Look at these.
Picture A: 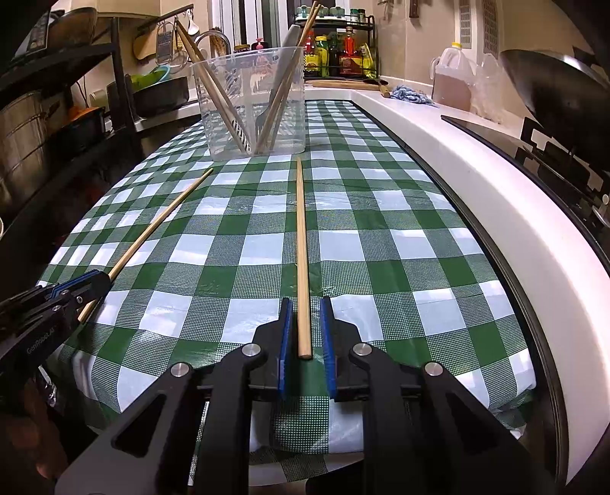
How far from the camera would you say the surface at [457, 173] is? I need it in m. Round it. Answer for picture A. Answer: 0.18m
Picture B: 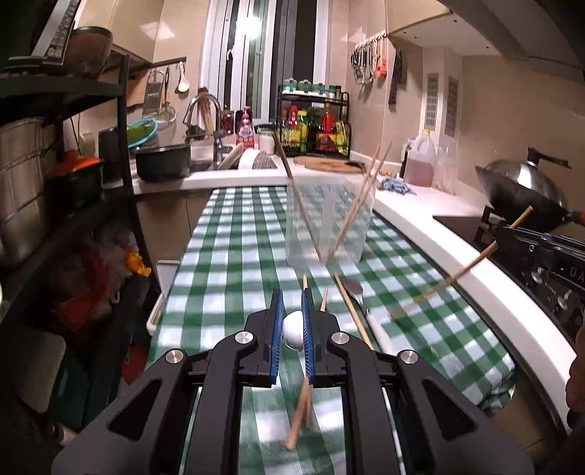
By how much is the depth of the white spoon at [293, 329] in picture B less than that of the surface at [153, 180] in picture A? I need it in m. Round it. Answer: 0.17m
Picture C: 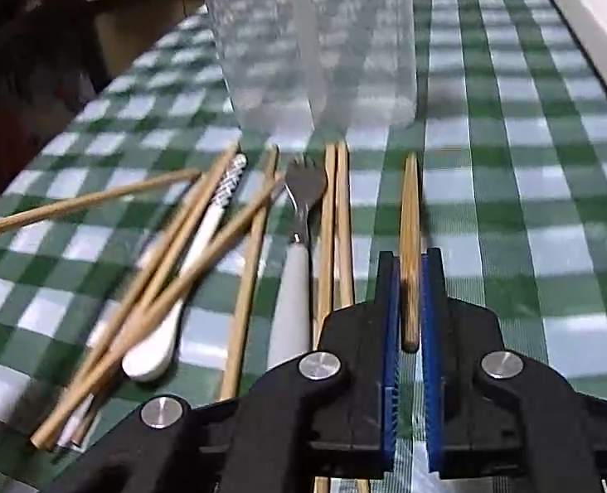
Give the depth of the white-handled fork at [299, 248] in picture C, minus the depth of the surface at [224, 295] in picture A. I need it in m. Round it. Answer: 0.13m
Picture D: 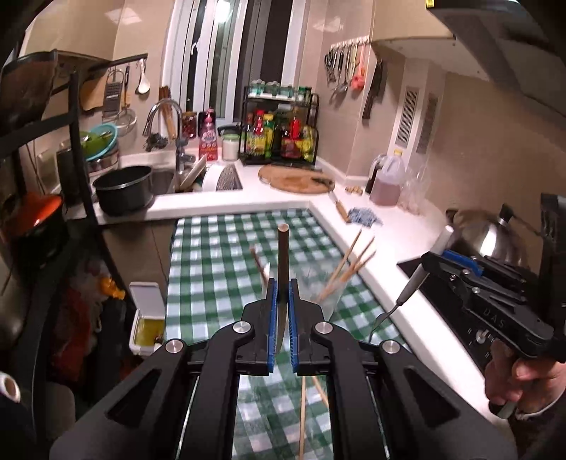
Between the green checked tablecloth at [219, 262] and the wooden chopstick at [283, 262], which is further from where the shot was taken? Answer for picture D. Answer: The green checked tablecloth
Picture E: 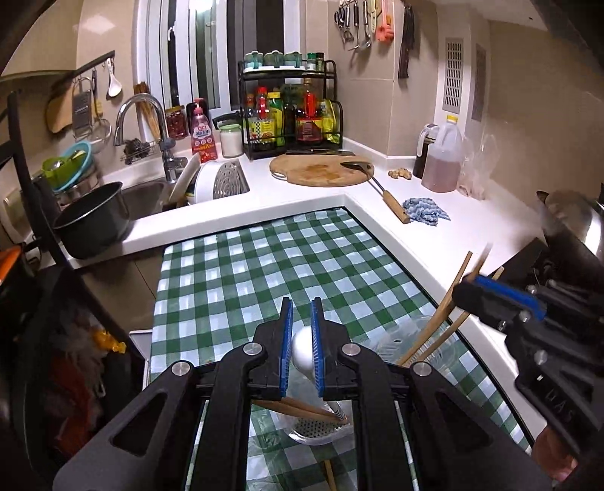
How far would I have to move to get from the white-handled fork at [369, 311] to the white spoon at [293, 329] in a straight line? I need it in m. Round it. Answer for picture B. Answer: 0.21m
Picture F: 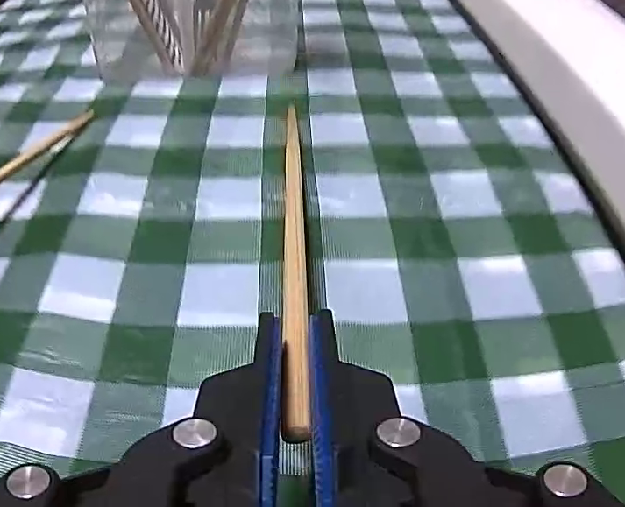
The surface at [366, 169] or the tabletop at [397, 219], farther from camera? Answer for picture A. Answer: The surface at [366, 169]
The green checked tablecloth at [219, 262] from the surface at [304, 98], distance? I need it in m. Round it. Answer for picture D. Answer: 0.97m
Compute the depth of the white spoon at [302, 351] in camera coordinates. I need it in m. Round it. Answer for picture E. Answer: 0.11m
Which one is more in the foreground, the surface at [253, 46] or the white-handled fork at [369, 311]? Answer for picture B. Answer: The white-handled fork at [369, 311]
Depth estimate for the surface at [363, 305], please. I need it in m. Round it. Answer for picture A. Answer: 0.13m
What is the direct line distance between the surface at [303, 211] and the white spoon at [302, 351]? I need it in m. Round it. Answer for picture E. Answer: 0.50m
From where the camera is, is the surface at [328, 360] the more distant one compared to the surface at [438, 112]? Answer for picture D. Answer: Nope
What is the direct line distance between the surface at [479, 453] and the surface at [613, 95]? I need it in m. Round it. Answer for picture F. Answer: 0.18m
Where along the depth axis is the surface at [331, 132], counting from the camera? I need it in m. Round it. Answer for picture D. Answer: 1.00m
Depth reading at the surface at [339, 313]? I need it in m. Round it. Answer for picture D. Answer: 0.46m
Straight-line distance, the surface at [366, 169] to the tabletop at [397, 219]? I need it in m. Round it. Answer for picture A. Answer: 0.10m
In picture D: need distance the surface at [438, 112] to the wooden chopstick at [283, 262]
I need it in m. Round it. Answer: 1.08m
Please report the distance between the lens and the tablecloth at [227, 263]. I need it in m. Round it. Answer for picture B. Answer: 0.39m
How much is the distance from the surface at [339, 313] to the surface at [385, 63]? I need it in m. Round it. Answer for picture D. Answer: 0.99m
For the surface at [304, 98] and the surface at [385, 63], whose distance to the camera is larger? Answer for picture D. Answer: The surface at [304, 98]
